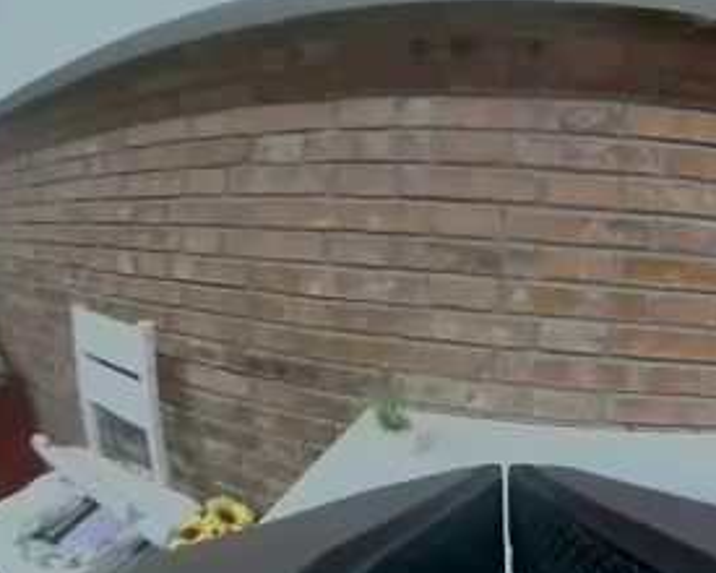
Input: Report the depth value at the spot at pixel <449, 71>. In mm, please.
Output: Approximately 576 millimetres.
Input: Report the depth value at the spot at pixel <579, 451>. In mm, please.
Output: Approximately 497 millimetres.
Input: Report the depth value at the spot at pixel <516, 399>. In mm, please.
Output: Approximately 596 millimetres.
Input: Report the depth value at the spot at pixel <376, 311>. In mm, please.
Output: Approximately 685 millimetres.
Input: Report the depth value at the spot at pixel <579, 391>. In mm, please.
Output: Approximately 547 millimetres.
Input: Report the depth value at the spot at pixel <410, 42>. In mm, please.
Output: Approximately 599 millimetres.
